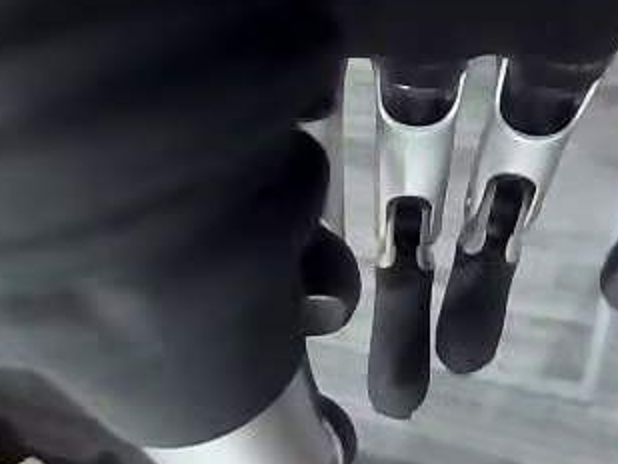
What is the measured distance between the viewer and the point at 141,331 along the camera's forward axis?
64mm

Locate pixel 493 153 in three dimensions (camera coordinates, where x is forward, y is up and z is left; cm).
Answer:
(13.4, 1.7, -4.0)

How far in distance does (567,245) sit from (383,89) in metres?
0.484

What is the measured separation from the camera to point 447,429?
60.9 centimetres

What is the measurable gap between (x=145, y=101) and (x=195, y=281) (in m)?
0.018

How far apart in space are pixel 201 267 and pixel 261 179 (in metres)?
0.011

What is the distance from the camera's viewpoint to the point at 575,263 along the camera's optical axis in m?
0.547

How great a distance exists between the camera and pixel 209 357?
6.8 centimetres

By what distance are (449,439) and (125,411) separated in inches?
23.47

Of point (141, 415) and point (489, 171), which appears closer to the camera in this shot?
point (141, 415)

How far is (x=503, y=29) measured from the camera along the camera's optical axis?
0.090 metres

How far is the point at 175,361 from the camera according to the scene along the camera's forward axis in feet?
0.220

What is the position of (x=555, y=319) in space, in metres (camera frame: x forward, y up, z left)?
(0.558, -0.082, -0.234)

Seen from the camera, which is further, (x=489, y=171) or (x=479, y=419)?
(x=479, y=419)

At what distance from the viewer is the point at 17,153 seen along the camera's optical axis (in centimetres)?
5.2

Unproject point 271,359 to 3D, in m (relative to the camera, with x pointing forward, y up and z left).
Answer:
(0.074, -0.016, 0.005)

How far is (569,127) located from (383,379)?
0.080m

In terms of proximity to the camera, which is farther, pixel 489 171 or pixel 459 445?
pixel 459 445

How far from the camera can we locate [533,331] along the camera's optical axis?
568 mm

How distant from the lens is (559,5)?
0.290 ft

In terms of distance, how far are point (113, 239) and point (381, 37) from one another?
0.050 meters

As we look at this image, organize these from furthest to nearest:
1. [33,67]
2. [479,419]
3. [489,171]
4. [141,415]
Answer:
1. [479,419]
2. [489,171]
3. [141,415]
4. [33,67]

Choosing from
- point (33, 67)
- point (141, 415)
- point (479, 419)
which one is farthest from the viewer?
point (479, 419)
